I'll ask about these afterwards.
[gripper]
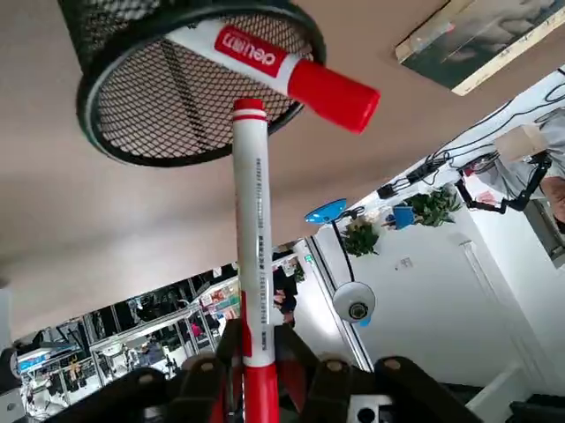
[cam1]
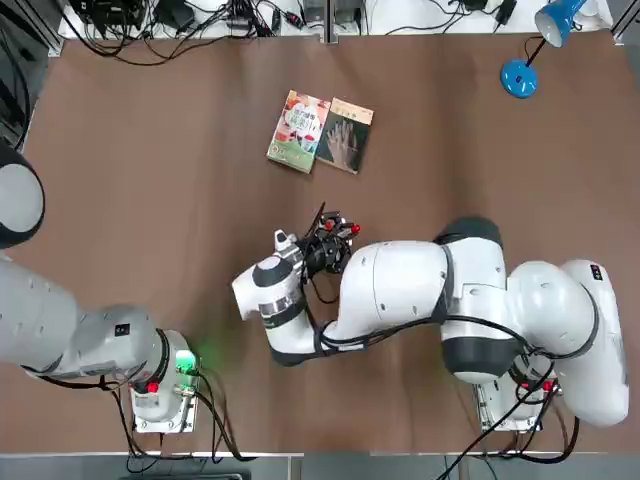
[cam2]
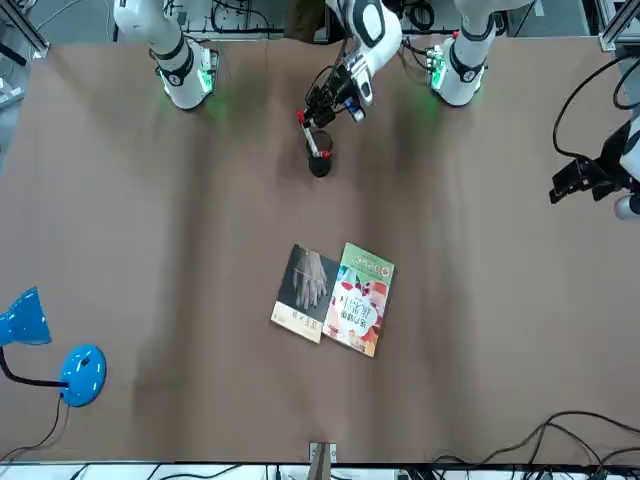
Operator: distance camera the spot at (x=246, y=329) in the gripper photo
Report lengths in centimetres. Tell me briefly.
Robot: Roughly 13.8 cm.
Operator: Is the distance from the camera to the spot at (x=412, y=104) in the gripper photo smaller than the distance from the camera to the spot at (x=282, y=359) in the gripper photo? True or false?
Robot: False.
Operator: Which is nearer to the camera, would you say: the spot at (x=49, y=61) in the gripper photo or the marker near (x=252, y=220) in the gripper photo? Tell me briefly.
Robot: Closer: the marker near (x=252, y=220) in the gripper photo
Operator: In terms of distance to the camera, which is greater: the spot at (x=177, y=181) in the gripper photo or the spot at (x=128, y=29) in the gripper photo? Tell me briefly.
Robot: It's the spot at (x=177, y=181) in the gripper photo.
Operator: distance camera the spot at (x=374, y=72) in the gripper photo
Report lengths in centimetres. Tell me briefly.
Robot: 36.5 cm or so.
